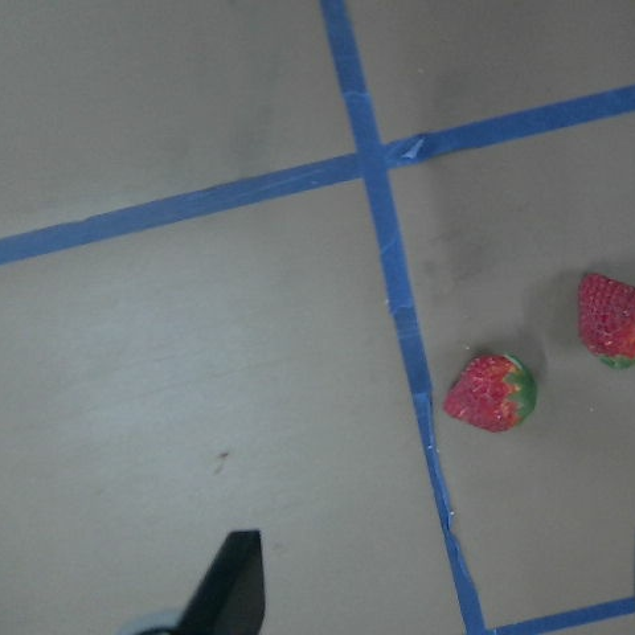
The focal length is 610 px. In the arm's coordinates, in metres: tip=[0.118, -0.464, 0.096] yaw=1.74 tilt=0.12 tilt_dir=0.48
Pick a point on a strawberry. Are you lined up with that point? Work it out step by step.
Strawberry: at (618, 314)
Where the gripper would land: (418, 395)
Gap right in the image: about 0.077 m
Gap up in the image: about 0.040 m
Image right, in the arm's axes = (cos(yaw), sin(yaw)) = (cos(1.74), sin(1.74)) = (-0.168, 0.986)
Image up, in the arm's axes = (-sin(yaw), cos(yaw)) = (-0.986, -0.168)
Move = gap right * image right + gap up * image up = 0.077 * (-0.168, 0.986) + 0.040 * (-0.986, -0.168) = (-0.052, 0.069) m
Target = tip + move = (0.118, -0.464) + (-0.052, 0.069) = (0.066, -0.395) m
Length of the move = sqrt((-0.052)^2 + 0.069^2) = 0.086 m
Lined up (within 0.02 m)? 0.086 >= 0.02, so no
